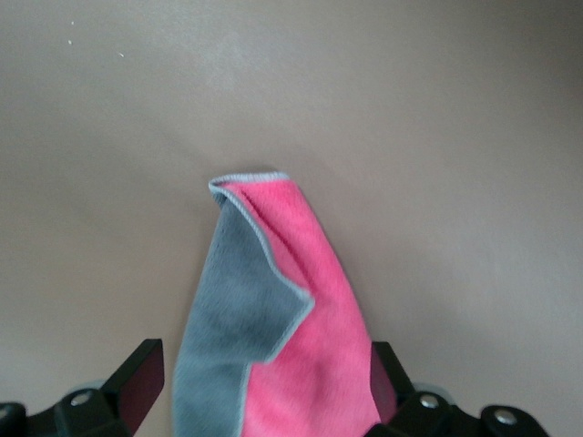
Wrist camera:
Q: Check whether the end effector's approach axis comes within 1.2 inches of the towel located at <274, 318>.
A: yes
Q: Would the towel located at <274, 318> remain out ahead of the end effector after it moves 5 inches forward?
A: no
